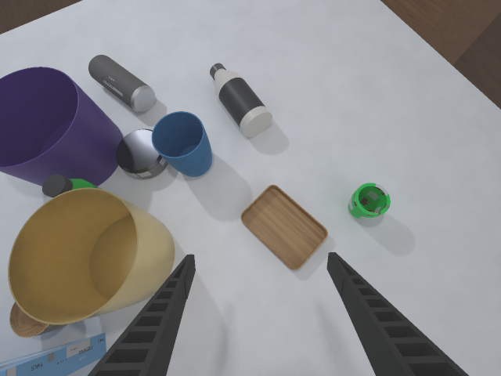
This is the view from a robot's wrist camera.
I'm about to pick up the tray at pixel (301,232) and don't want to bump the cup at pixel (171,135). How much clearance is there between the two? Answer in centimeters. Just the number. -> 9.7
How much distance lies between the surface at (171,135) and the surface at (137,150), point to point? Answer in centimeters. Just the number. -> 6.7
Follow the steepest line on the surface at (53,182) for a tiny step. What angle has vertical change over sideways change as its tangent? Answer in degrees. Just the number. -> 0
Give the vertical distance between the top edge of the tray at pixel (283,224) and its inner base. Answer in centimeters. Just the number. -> 1.6
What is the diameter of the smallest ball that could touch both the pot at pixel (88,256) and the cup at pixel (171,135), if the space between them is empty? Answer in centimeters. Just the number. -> 7.6
